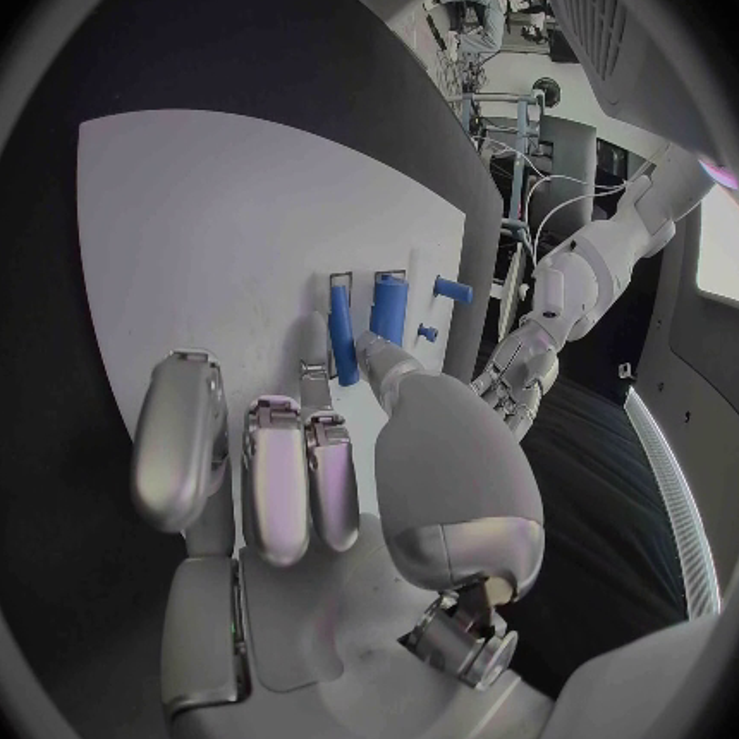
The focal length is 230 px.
- point 215,162 depth from viewpoint: 7.2 cm
- point 351,360 depth from viewpoint: 14.8 cm
- point 255,169 depth from viewpoint: 8.7 cm
- point 454,301 depth from viewpoint: 34.9 cm
- point 196,253 depth from viewpoint: 7.8 cm
- point 516,361 depth from viewpoint: 30.3 cm
- point 225,272 camera distance: 9.1 cm
